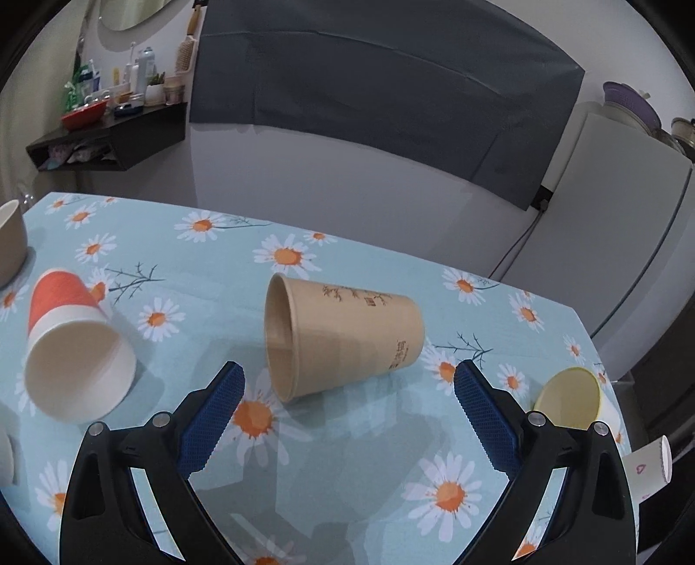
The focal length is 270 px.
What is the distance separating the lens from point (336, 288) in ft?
0.48

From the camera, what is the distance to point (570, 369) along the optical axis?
6.40 inches

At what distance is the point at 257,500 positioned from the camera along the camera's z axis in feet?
0.33

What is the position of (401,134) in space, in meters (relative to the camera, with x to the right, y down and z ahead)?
(0.151, -0.431, 0.644)

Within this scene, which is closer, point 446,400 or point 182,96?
point 446,400

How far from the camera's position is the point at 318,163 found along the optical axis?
0.72m

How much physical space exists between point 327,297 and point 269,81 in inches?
29.40

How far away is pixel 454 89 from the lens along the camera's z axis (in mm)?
533

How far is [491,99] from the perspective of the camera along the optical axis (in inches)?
20.83

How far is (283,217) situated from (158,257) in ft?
2.22

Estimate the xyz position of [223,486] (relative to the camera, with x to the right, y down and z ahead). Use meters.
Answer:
(-0.066, 0.105, 0.101)

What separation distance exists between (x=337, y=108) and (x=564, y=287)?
2.758 feet

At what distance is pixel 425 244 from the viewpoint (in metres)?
0.88

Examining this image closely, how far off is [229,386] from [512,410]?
106mm

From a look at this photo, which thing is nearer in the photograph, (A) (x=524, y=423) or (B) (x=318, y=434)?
(A) (x=524, y=423)

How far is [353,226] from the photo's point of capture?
85.3 centimetres

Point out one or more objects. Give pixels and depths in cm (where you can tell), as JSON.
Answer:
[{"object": "yellow-rimmed cup", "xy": [574, 402]}, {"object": "brown paper cup", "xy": [343, 337], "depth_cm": 12.9}, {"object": "fridge", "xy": [630, 244]}]

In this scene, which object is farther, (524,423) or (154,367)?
(154,367)
